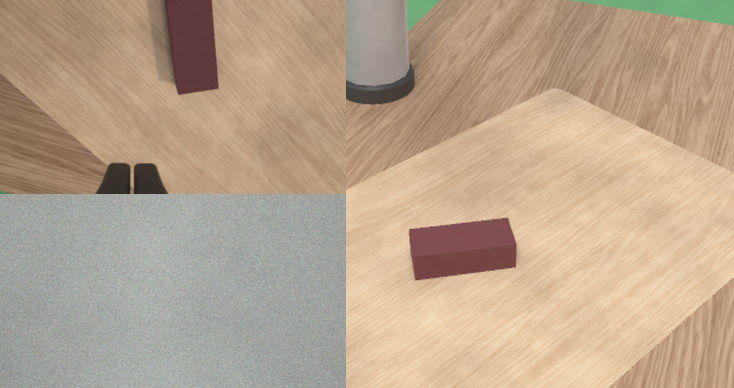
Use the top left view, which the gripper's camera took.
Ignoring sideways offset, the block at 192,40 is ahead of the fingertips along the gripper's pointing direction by 9.0 inches.
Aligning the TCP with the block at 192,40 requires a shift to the right.
